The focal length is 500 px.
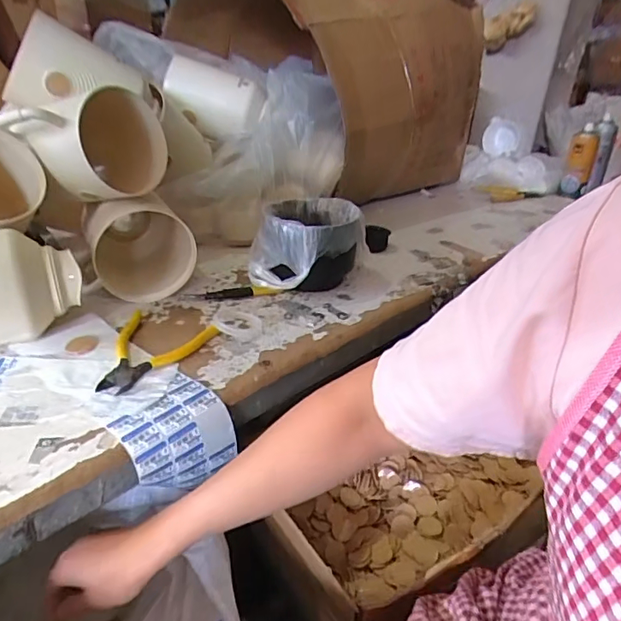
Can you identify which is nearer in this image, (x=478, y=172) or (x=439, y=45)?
(x=439, y=45)

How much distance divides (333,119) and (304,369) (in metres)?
0.561

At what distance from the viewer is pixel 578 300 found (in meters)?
0.228

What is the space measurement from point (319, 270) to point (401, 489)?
352mm

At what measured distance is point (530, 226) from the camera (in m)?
1.114

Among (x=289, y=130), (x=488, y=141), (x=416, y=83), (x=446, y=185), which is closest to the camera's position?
(x=289, y=130)

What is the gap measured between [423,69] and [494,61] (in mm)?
1091

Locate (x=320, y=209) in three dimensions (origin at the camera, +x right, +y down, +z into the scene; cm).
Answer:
(1.6, -16.2, 80.7)

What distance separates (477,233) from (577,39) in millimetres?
1902

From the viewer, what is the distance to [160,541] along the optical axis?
44.3 cm

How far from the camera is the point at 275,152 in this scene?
0.896m

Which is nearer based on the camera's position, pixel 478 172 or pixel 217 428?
pixel 217 428

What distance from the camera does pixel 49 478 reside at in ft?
1.395

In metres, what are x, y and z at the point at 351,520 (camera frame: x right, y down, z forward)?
(0.059, 0.303, 0.726)

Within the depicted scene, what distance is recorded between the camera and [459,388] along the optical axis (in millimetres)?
295

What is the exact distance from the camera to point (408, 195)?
4.146ft

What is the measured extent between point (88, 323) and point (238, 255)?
31.1 cm

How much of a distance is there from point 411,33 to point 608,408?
93.6 centimetres

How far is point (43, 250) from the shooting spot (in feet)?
1.955

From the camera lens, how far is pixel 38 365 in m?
0.570

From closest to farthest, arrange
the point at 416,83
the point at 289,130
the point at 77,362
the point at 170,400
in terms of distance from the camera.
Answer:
the point at 170,400, the point at 77,362, the point at 289,130, the point at 416,83

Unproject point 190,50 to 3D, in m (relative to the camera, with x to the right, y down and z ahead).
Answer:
(-0.271, -0.587, 1.137)

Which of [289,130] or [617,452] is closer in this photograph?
[617,452]
